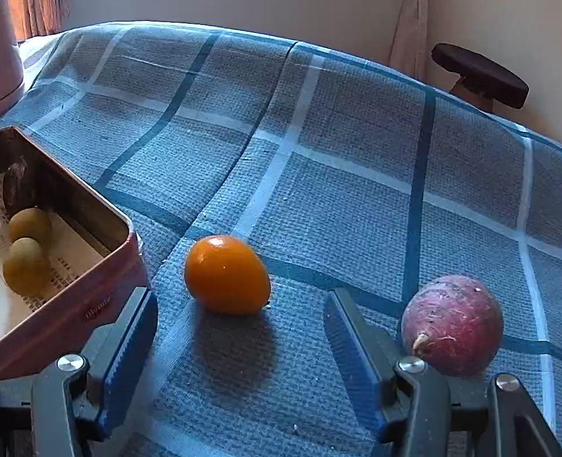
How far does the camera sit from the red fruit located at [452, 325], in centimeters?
approximately 13.3cm
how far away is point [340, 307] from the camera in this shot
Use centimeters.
approximately 10.8cm
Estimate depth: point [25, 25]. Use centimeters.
approximately 62.9cm
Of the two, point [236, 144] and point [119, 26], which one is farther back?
point [119, 26]
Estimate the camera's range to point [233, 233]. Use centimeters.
approximately 20.1cm
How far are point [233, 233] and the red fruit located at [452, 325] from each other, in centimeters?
approximately 12.8cm
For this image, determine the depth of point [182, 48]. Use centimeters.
approximately 29.4cm
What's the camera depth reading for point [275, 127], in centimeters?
approximately 27.0cm
